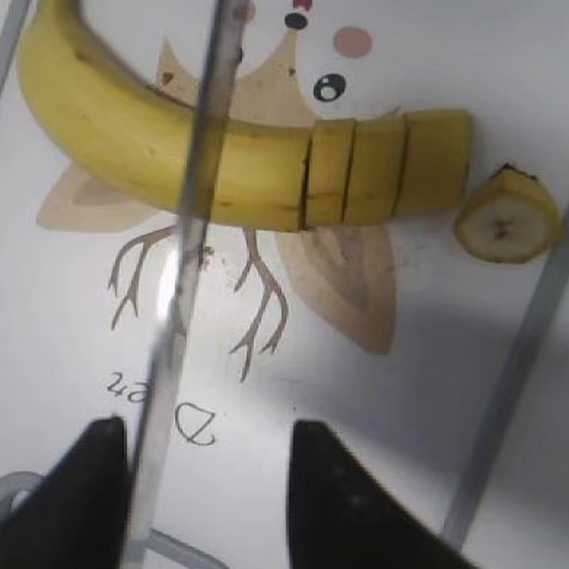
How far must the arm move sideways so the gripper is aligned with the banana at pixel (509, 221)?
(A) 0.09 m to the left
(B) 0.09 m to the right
B
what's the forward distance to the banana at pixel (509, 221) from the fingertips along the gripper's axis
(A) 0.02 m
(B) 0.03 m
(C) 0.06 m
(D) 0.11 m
D
